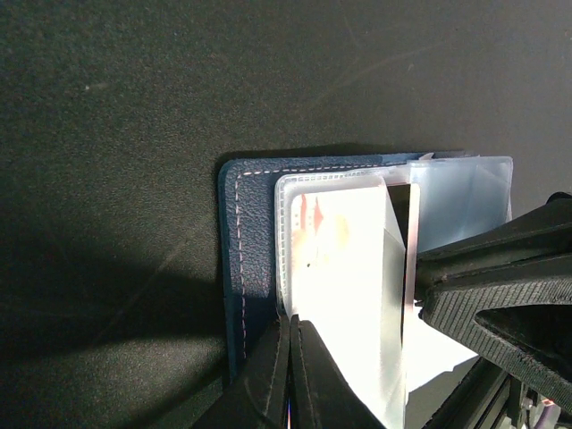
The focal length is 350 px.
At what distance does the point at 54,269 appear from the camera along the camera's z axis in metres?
0.061

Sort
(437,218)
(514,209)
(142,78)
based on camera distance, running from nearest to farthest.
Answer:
1. (142,78)
2. (437,218)
3. (514,209)

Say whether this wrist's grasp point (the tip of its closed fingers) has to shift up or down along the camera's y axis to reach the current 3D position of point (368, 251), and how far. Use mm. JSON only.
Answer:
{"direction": "up", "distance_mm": 23}

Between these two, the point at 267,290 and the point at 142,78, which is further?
the point at 267,290

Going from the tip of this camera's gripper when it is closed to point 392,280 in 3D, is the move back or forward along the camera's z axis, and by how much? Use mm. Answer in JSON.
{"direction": "forward", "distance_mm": 22}

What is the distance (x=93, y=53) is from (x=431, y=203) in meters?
0.120

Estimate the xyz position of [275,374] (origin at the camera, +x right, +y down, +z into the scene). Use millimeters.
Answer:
(-2, 29, 64)

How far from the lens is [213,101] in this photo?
0.258 feet

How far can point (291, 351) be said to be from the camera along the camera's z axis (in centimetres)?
7.5

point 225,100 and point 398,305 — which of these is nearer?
point 225,100

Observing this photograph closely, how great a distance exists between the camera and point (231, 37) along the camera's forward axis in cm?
8.0

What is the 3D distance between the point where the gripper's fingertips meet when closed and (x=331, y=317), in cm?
1.5

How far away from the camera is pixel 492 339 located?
4.48 inches

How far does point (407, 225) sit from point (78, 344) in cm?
9.7

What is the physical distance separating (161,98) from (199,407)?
0.072m

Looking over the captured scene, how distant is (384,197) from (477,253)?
0.146ft

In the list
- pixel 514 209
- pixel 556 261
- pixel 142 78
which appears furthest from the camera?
pixel 514 209

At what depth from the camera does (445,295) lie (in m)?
0.111

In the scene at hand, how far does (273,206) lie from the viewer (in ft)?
0.290

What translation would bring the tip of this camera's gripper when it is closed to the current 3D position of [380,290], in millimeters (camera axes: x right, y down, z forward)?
(30, -9, 19)

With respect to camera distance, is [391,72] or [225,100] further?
[391,72]

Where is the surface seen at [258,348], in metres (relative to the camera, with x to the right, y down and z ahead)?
(-0.006, 0.027, 0.074)

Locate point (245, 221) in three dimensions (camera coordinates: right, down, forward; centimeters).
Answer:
(-1.0, 0.1, 8.4)

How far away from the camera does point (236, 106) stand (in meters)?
0.083

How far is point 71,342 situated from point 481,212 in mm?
167

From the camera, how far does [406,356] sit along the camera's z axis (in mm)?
133
